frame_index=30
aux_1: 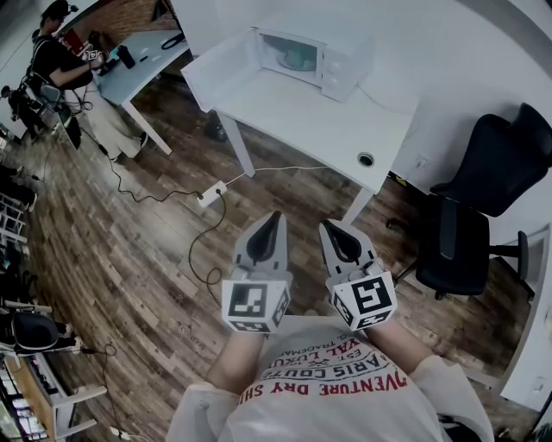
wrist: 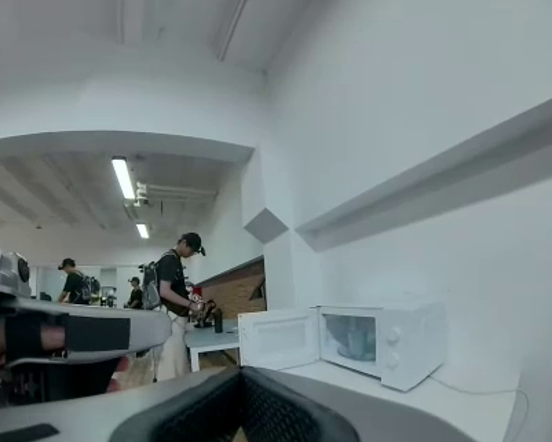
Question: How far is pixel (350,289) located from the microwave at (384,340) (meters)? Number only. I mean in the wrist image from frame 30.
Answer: 0.54

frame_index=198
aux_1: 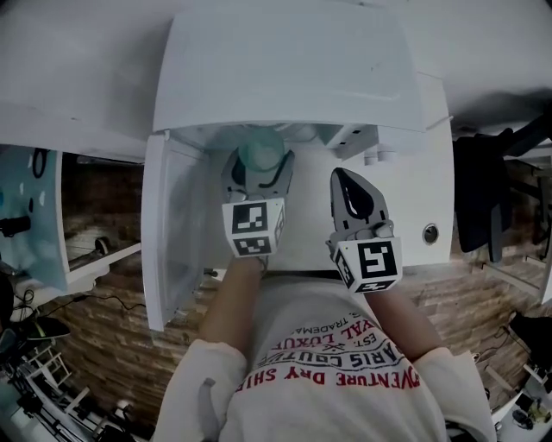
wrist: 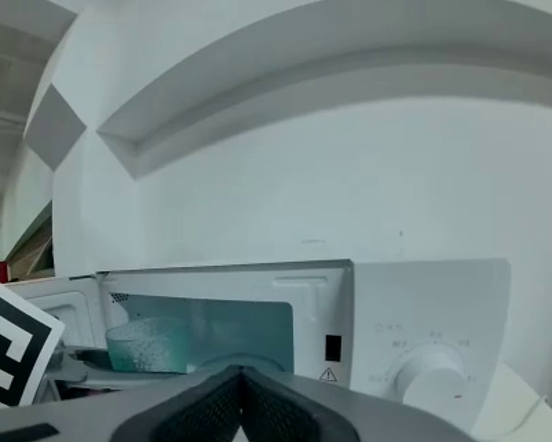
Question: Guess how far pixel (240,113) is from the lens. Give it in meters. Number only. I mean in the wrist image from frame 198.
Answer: 0.53

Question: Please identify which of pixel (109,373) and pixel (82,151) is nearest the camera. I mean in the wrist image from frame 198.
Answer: pixel (109,373)

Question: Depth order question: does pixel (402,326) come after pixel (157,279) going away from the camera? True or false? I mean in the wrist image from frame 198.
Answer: false

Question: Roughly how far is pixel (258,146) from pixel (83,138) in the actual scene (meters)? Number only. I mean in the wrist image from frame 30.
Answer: 1.24

